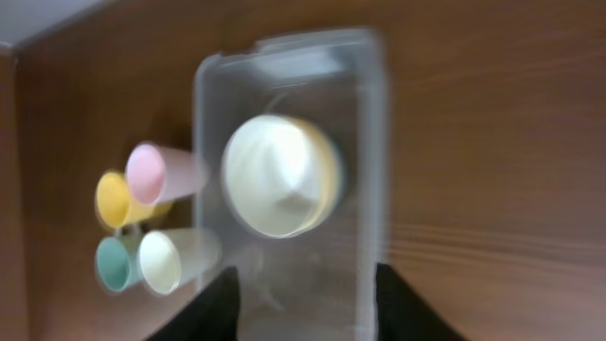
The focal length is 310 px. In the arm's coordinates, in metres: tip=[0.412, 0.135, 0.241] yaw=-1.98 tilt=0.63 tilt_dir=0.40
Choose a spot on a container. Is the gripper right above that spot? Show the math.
Container: pixel (310, 76)
Spot straight below the gripper: (413, 202)
Error right in the image ≈ -0.111 m
Error up in the image ≈ 0.137 m
Image right, in the arm's axes = (cos(yaw), sin(yaw)) = (cos(-1.98), sin(-1.98)) = (-0.398, -0.917)
Image up, in the arm's axes = (-sin(yaw), cos(yaw)) = (0.917, -0.398)
Move = error right · image right + error up · image up = -0.111 · (-0.398, -0.917) + 0.137 · (0.917, -0.398) = (0.170, 0.047) m
New position = tip + move = (0.412, 0.135) + (0.170, 0.047) = (0.582, 0.182) m
Distance to move = √(0.170² + 0.047²) = 0.176 m
Lined up (within 0.02 m)? 0.176 ≥ 0.02, so no
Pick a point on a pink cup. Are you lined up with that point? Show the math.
Pink cup: pixel (167, 175)
Spot straight below the gripper: (413, 202)
Error right in the image ≈ -0.273 m
Error up in the image ≈ 0.022 m
Image right, in the arm's axes = (cos(yaw), sin(yaw)) = (cos(-1.98), sin(-1.98)) = (-0.398, -0.917)
Image up, in the arm's axes = (-sin(yaw), cos(yaw)) = (0.917, -0.398)
Move = error right · image right + error up · image up = -0.273 · (-0.398, -0.917) + 0.022 · (0.917, -0.398) = (0.129, 0.242) m
New position = tip + move = (0.412, 0.135) + (0.129, 0.242) = (0.541, 0.377) m
Distance to move = √(0.129² + 0.242²) = 0.274 m
Lined up (within 0.02 m)? 0.274 ≥ 0.02, so no
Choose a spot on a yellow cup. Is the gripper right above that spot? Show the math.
Yellow cup: pixel (120, 211)
Spot straight below the gripper: (413, 202)
Error right in the image ≈ -0.395 m
Error up in the image ≈ -0.034 m
Image right, in the arm's axes = (cos(yaw), sin(yaw)) = (cos(-1.98), sin(-1.98)) = (-0.398, -0.917)
Image up, in the arm's axes = (-sin(yaw), cos(yaw)) = (0.917, -0.398)
Move = error right · image right + error up · image up = -0.395 · (-0.398, -0.917) + (-0.034) · (0.917, -0.398) = (0.126, 0.376) m
New position = tip + move = (0.412, 0.135) + (0.126, 0.376) = (0.538, 0.511) m
Distance to move = √(0.126² + 0.376²) = 0.397 m
Lined up (within 0.02 m)? 0.397 ≥ 0.02, so no
